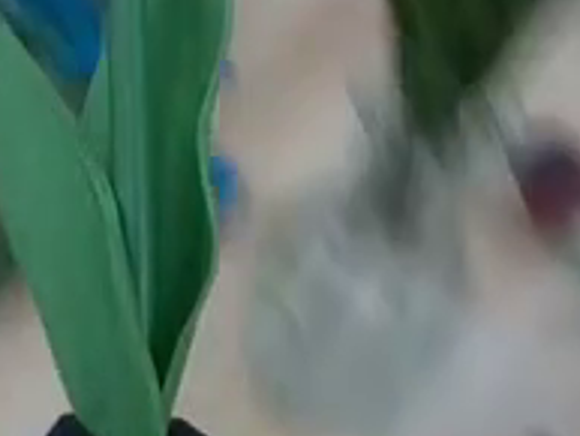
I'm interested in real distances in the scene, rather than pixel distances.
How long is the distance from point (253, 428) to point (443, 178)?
0.123 metres

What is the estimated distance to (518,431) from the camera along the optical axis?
15.78 inches

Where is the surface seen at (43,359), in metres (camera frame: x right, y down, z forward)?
(-0.095, 0.055, 0.370)

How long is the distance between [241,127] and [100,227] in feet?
1.321

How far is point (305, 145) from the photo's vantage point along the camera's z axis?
0.495 meters

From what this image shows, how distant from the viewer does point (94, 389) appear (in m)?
0.096

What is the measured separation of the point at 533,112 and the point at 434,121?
0.271 metres

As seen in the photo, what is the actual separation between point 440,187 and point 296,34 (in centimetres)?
26.4

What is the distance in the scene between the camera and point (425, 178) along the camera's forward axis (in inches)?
12.16

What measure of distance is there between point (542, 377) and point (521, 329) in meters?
0.025

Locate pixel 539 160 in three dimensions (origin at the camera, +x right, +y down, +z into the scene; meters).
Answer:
(0.106, -0.024, 0.475)

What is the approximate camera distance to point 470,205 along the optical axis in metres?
0.489

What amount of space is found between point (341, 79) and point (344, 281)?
0.713 feet

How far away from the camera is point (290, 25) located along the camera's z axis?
1.857 ft

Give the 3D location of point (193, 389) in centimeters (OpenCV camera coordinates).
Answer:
(-3.7, 6.6, 37.9)

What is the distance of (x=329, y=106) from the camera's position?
52.0 cm

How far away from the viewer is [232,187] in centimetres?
46.4

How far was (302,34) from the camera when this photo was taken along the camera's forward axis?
56.1 cm
